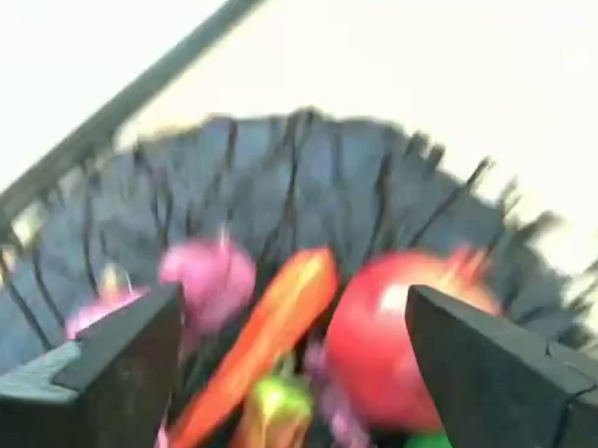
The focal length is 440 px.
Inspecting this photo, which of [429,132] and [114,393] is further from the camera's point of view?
[429,132]

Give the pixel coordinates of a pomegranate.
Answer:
(404, 340)

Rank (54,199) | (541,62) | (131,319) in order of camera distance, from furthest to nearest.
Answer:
(541,62), (54,199), (131,319)

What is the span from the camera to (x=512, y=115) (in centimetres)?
31.5

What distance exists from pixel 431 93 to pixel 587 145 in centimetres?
10.9

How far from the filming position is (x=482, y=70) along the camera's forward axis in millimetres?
324

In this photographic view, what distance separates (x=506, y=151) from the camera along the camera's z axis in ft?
1.012

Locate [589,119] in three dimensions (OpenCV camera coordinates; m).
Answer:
(0.198, -0.072, 0.315)

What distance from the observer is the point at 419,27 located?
333mm

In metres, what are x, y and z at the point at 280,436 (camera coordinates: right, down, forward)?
(-0.009, 0.094, 0.191)

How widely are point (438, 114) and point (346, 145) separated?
0.232ft

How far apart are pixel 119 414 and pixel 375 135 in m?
0.267

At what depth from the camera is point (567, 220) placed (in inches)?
11.66

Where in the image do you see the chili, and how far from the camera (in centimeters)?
(263, 335), 20.6 centimeters

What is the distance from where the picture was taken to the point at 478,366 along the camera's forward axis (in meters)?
0.079

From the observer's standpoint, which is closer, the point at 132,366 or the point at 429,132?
the point at 132,366

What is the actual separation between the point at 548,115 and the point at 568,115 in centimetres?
1.4

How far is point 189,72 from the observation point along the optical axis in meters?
0.322

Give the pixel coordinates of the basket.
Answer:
(370, 185)

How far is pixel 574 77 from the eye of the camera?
1.060 feet
